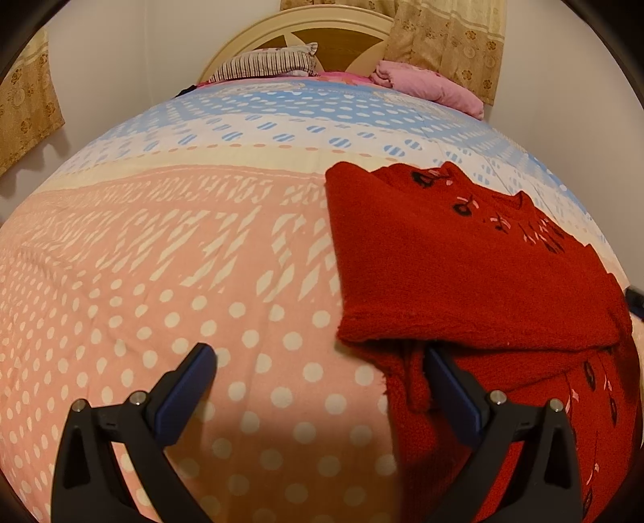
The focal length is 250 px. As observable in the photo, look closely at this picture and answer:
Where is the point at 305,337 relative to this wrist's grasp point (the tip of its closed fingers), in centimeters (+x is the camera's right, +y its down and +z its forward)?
(-0.4, -0.3, -0.9)

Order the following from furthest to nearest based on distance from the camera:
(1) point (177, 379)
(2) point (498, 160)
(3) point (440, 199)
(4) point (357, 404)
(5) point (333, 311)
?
(2) point (498, 160) → (3) point (440, 199) → (5) point (333, 311) → (4) point (357, 404) → (1) point (177, 379)

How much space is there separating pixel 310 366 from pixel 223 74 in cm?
158.3

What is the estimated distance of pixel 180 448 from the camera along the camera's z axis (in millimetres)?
78

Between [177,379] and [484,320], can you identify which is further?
[484,320]

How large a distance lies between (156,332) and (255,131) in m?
0.308

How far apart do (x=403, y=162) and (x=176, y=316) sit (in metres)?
0.294

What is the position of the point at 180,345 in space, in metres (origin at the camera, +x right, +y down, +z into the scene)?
(-0.071, 0.037, 0.113)

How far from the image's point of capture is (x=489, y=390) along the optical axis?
0.290 ft

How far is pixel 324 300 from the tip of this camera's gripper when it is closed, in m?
0.022

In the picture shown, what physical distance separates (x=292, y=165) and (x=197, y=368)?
21.9 cm

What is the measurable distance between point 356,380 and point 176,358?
91 millimetres

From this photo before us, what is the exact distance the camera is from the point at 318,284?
14.4 cm

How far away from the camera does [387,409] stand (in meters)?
0.098

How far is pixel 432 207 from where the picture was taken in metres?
0.194

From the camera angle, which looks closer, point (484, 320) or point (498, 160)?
point (484, 320)

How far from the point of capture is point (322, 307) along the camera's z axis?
0.437 ft

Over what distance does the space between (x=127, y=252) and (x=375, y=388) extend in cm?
19.7

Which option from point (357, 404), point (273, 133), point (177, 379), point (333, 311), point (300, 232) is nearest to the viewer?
point (177, 379)

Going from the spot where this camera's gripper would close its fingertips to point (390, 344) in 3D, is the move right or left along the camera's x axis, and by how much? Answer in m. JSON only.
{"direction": "right", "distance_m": 0.037}

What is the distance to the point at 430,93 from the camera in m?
0.841

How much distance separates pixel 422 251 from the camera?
130 mm

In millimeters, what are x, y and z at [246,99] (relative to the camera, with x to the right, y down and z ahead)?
(-181, -464, 516)

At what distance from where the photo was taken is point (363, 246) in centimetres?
13.8

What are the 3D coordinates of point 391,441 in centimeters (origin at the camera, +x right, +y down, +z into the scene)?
(3.4, 7.4, 8.8)

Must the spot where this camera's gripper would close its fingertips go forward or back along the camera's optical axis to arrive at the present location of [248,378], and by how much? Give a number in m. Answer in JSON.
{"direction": "back", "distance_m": 0.024}

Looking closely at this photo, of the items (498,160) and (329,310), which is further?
(498,160)
